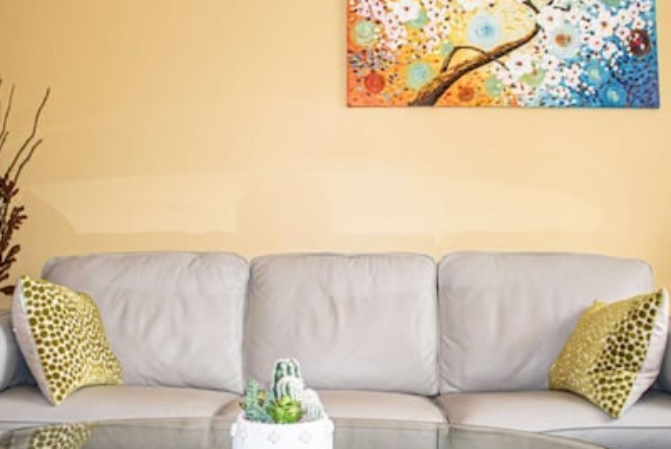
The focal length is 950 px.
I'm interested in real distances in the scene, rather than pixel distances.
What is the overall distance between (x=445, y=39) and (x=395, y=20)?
0.22m

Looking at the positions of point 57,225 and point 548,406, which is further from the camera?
point 57,225

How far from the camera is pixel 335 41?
389 cm

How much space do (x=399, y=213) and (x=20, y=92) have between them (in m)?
1.66

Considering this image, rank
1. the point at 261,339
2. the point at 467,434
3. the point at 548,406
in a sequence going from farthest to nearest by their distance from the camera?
the point at 261,339 > the point at 548,406 > the point at 467,434

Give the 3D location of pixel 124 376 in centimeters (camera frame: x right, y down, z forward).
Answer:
(-71, 51, 324)

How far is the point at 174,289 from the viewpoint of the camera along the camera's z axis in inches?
133

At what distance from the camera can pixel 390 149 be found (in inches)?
152

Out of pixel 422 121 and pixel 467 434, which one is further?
pixel 422 121

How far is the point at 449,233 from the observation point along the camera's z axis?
3.86 m

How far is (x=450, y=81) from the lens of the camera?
385 cm

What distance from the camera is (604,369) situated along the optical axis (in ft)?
9.37

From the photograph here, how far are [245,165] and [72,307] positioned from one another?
3.55ft

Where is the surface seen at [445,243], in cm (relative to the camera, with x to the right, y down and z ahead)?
(45, 8, 386)

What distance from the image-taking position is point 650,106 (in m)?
3.84

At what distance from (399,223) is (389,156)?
0.90 ft

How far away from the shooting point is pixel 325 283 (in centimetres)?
337

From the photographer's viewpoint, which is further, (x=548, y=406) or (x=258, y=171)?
(x=258, y=171)

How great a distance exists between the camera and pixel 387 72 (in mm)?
3853

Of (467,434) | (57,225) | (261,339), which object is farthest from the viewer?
(57,225)

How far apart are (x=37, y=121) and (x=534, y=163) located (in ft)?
6.74

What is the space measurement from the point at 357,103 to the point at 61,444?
2.07 m

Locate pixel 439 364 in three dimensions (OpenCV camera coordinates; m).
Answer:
(0.36, 0.48, 3.34)
